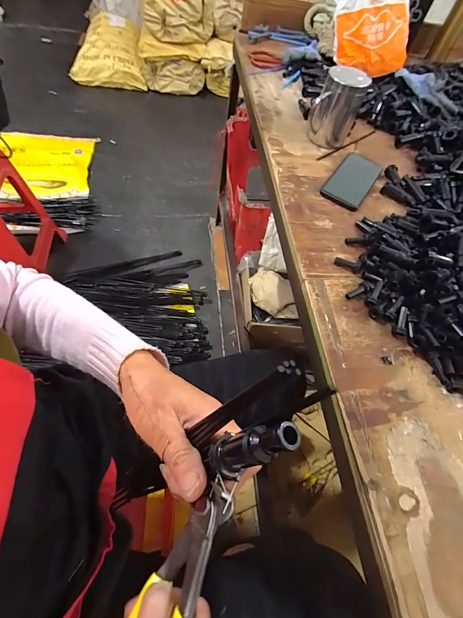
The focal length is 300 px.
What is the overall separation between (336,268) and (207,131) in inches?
72.87

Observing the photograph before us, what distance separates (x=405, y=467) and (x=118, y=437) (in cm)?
34.4

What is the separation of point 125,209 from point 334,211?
3.819ft

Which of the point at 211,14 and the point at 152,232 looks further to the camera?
the point at 211,14

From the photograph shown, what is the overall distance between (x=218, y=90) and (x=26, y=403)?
89.75 inches

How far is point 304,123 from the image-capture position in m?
0.656

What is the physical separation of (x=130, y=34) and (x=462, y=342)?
251.5 centimetres

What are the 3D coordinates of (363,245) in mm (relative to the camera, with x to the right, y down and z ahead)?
(211, -102, 483)

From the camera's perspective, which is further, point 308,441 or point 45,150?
point 45,150

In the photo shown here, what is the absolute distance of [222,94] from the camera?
195.9 cm

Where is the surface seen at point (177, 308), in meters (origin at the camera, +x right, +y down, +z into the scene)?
(-0.214, -0.006, 1.197)

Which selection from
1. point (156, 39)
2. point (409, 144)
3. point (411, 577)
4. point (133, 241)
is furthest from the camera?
point (156, 39)

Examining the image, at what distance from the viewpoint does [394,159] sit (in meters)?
0.636

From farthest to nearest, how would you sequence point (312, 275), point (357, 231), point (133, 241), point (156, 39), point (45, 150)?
point (156, 39) → point (45, 150) → point (133, 241) → point (357, 231) → point (312, 275)

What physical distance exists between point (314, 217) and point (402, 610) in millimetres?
480

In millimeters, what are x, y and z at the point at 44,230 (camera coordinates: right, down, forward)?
(-738, -312, 1194)

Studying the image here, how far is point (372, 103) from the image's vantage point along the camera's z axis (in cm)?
69.2

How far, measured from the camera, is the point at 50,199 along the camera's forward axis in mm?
1355

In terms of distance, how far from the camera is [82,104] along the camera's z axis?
71.41 inches

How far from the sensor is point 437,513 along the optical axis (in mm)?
311

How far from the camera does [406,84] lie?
0.724 metres

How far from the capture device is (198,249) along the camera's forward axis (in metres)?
1.365

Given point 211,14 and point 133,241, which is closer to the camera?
point 133,241
